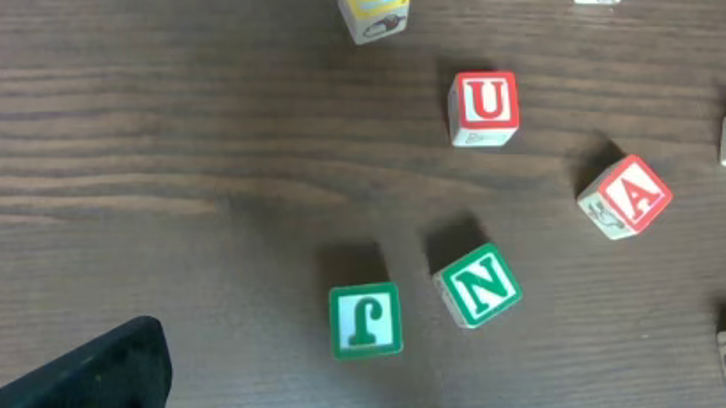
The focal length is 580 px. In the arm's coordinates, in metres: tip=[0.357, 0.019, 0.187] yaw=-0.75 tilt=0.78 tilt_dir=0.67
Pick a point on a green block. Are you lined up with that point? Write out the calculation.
Green block: pixel (363, 304)
Where the gripper would land if it went straight down: (386, 342)
Gap right in the image ≈ -0.011 m
Gap up in the image ≈ 0.016 m
Image right, in the arm's axes = (cos(yaw), sin(yaw)) = (cos(-0.75), sin(-0.75)) = (0.732, -0.682)
Image up, in the arm's axes = (-sin(yaw), cos(yaw)) = (0.682, 0.732)
Move = gap right · image right + gap up · image up = -0.011 · (0.732, -0.682) + 0.016 · (0.682, 0.732) = (0.003, 0.019) m
Target = tip + move = (0.357, 0.019) + (0.003, 0.019) = (0.360, 0.038) m
Distance to move = √(0.003² + 0.019²) = 0.019 m
Lined up (within 0.02 m)? 0.019 < 0.02, so yes
